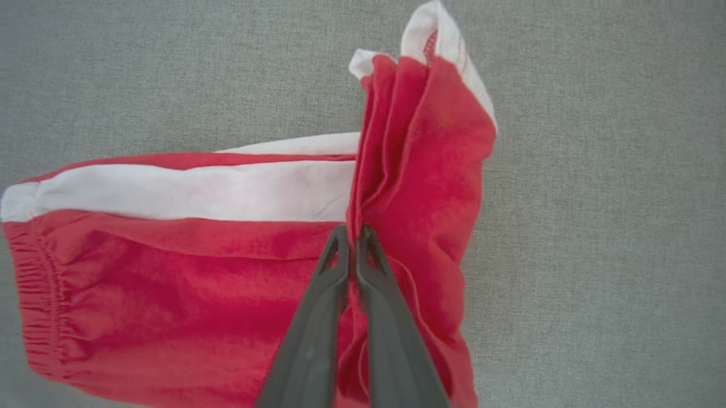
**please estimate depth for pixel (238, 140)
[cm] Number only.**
16.0

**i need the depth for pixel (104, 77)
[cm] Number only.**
16.7

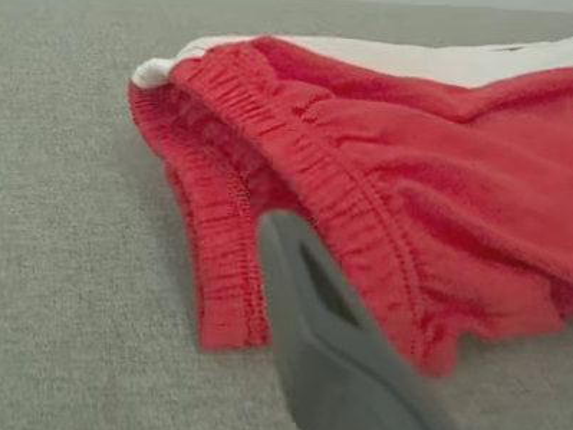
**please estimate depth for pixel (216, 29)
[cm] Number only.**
33.6

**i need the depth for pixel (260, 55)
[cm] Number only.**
21.1

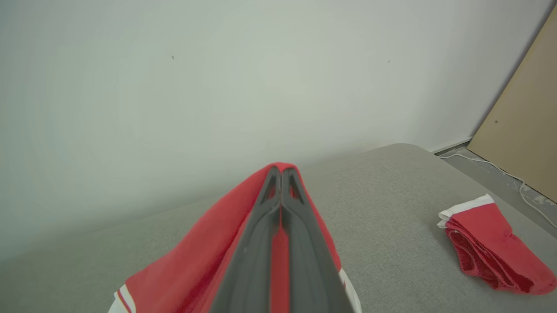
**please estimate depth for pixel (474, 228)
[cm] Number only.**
32.9

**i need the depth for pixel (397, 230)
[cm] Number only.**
36.7

